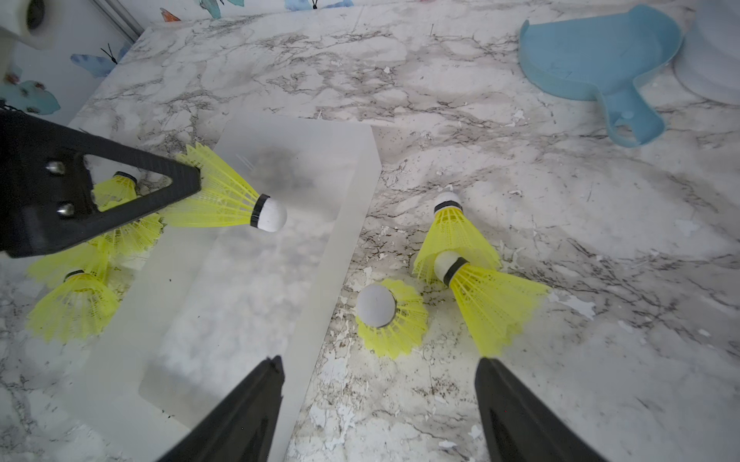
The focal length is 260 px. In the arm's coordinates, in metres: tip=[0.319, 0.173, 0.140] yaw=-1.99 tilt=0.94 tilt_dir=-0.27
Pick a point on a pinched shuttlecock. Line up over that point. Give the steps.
Pinched shuttlecock: pixel (391, 312)
Where the gripper would land: (404, 372)
Offset right in the image ≈ -0.001 m
Offset up in the image ≈ 0.032 m
Image right, in the arm's axes = (cos(yaw), sin(yaw)) = (cos(-1.99), sin(-1.99)) = (-0.407, -0.913)
Image up, in the arm's axes = (-sin(yaw), cos(yaw)) = (0.913, -0.407)
Move = offset right × image right + offset up × image up = -0.001 × (-0.407, -0.913) + 0.032 × (0.913, -0.407) = (0.030, -0.012) m
Target = tip + move = (0.319, 0.173) + (0.030, -0.012) = (0.349, 0.161) m
Distance to move = √(0.030² + (-0.012)²) = 0.032 m
Lined up to begin with (within 0.02 m)? 0.032 ≥ 0.02, so no
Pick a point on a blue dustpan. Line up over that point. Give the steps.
Blue dustpan: pixel (589, 58)
Where the gripper would land: (404, 372)
Offset right in the image ≈ 0.214 m
Offset up in the image ≈ 0.284 m
Image right, in the arm's axes = (cos(yaw), sin(yaw)) = (cos(-1.99), sin(-1.99)) = (-0.407, -0.913)
Image up, in the arm's axes = (-sin(yaw), cos(yaw)) = (0.913, -0.407)
Move = offset right × image right + offset up × image up = 0.214 × (-0.407, -0.913) + 0.284 × (0.913, -0.407) = (0.172, -0.311) m
Target = tip + move = (0.319, 0.173) + (0.172, -0.311) = (0.491, -0.138) m
Distance to move = √(0.172² + (-0.311)²) = 0.355 m
Lined up to begin with (within 0.02 m)? 0.355 ≥ 0.02, so no
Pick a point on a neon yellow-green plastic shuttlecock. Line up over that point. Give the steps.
Neon yellow-green plastic shuttlecock: pixel (75, 310)
Where the gripper would land: (404, 372)
Offset right in the image ≈ -0.352 m
Offset up in the image ≈ 0.050 m
Image right, in the arm's axes = (cos(yaw), sin(yaw)) = (cos(-1.99), sin(-1.99)) = (-0.407, -0.913)
Image up, in the arm's axes = (-sin(yaw), cos(yaw)) = (0.913, -0.407)
Move = offset right × image right + offset up × image up = -0.352 × (-0.407, -0.913) + 0.050 × (0.913, -0.407) = (0.189, 0.301) m
Target = tip + move = (0.319, 0.173) + (0.189, 0.301) = (0.508, 0.474) m
Distance to move = √(0.189² + 0.301²) = 0.355 m
Lined up to begin with (within 0.02 m)? 0.355 ≥ 0.02, so no
